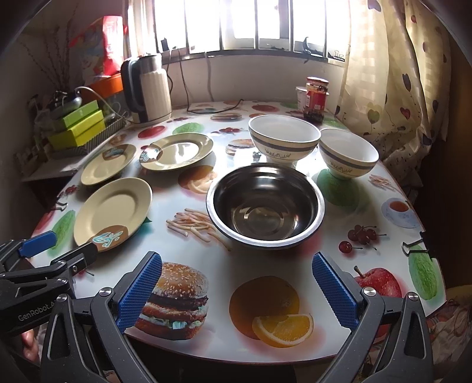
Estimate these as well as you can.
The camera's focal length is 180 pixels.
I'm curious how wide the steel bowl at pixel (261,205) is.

12.6cm

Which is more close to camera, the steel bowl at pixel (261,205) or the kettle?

the steel bowl

